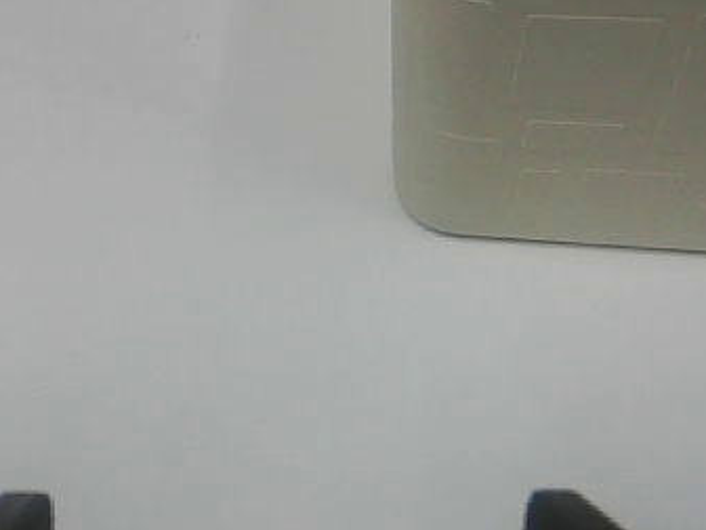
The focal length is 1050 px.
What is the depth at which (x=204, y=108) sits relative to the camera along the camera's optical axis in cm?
53.6

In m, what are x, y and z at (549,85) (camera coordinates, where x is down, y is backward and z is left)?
(-0.068, -0.406, -0.074)

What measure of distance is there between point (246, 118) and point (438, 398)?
0.187 metres

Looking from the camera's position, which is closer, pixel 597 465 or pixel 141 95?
pixel 597 465

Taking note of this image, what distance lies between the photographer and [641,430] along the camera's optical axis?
1.397 feet

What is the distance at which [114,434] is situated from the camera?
0.408m

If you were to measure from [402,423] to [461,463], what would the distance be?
0.028 meters

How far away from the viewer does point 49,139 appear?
51.3 centimetres

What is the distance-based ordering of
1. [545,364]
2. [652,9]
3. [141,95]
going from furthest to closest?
[141,95] → [545,364] → [652,9]

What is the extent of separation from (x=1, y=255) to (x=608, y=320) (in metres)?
0.268

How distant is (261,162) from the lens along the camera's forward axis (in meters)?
0.513

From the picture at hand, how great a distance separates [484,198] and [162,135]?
6.52 inches

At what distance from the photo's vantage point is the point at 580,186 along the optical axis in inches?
17.76

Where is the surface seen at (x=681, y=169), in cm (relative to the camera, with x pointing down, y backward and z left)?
(-3.8, -43.5, -13.1)

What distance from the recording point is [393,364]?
0.439 metres

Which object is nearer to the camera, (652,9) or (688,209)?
(652,9)

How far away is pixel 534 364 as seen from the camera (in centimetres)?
44.4

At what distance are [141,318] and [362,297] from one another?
0.097m

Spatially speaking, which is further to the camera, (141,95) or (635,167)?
(141,95)

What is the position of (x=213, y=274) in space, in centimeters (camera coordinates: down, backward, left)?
(0.4, -46.5, 6.2)

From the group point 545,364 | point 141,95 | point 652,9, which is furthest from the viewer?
point 141,95

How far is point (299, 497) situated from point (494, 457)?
79 millimetres

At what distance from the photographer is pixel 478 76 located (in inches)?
16.00
